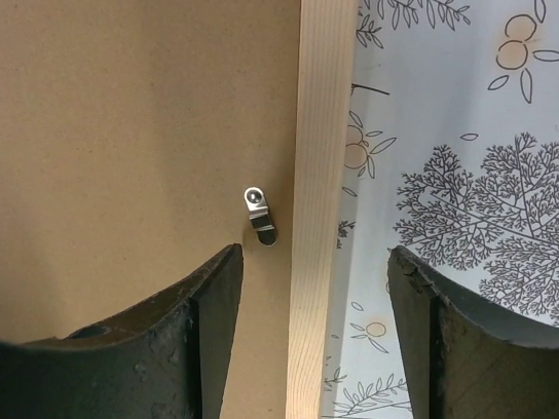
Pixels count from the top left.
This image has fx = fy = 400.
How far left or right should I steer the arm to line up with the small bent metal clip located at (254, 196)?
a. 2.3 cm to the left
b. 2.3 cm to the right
a.
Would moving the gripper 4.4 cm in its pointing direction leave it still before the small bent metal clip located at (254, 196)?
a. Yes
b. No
b.
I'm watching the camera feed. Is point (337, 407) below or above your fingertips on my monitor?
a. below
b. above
a.
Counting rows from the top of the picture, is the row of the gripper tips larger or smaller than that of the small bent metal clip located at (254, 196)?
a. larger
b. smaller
a.
